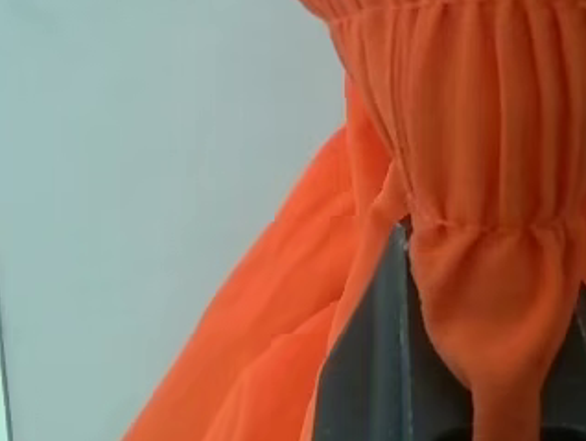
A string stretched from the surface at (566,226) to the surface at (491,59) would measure 0.7 inches.
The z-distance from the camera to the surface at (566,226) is 2.5 inches.
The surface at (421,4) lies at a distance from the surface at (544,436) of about 1.5 inches.
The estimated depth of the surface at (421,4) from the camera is 2.4 inches.
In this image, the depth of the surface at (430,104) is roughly 2.4 inches.
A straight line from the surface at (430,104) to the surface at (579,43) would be 0.5 inches long.
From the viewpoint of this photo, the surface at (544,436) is 2.5 inches away.
